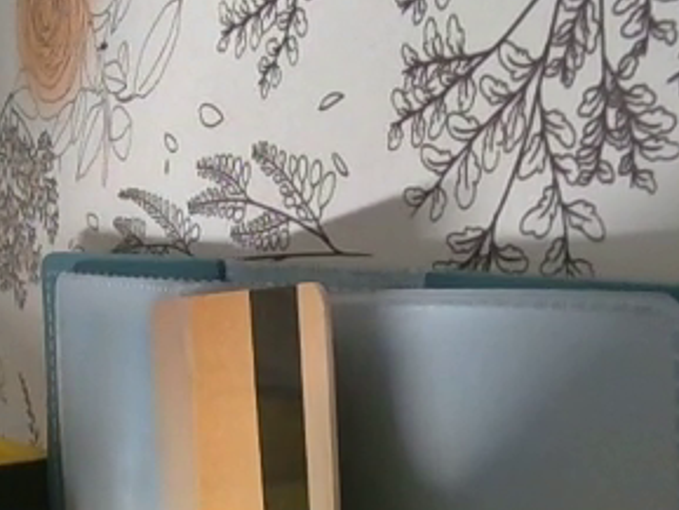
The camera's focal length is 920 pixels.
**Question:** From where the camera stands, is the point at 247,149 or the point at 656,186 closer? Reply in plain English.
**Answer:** Measured from the camera, the closer of the point at 247,149 and the point at 656,186 is the point at 656,186.

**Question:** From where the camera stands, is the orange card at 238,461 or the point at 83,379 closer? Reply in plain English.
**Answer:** Measured from the camera, the closer of the orange card at 238,461 and the point at 83,379 is the orange card at 238,461.

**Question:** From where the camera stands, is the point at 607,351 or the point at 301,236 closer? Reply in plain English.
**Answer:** Measured from the camera, the closer of the point at 607,351 and the point at 301,236 is the point at 607,351.

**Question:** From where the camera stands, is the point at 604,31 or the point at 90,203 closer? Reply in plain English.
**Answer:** Measured from the camera, the closer of the point at 604,31 and the point at 90,203 is the point at 604,31.

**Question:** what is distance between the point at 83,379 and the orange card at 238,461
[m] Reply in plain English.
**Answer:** A string stretched from the point at 83,379 to the orange card at 238,461 would measure 0.056 m.

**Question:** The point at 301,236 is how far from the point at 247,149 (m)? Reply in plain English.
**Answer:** The direct distance between the point at 247,149 and the point at 301,236 works out to 0.018 m.

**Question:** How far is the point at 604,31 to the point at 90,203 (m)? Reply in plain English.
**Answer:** The distance separating the point at 604,31 and the point at 90,203 is roughly 0.117 m.

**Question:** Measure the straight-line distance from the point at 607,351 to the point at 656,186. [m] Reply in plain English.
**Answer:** The distance separating the point at 607,351 and the point at 656,186 is roughly 0.015 m.

